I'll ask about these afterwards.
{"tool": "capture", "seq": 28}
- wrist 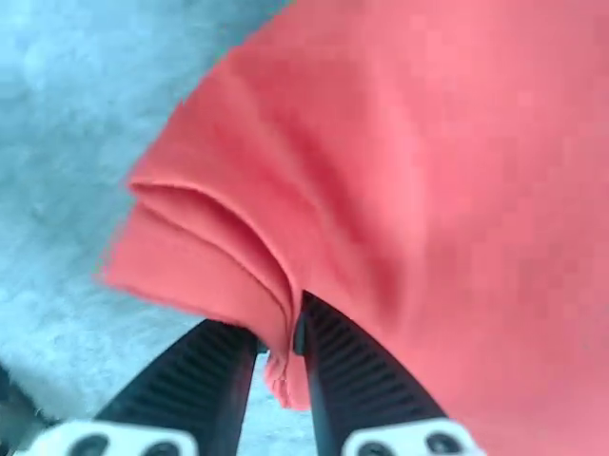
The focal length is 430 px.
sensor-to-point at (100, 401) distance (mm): 227
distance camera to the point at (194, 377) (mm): 92
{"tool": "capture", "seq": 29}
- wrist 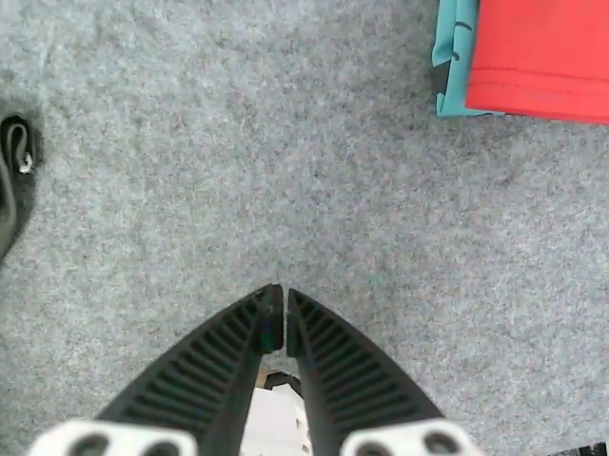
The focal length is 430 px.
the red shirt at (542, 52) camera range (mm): 181
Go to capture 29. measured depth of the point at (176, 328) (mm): 241
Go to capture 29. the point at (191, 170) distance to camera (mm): 228
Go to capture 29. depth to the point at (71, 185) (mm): 226
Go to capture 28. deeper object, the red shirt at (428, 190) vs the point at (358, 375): red shirt at (428, 190)
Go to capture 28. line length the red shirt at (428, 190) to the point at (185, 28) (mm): 89
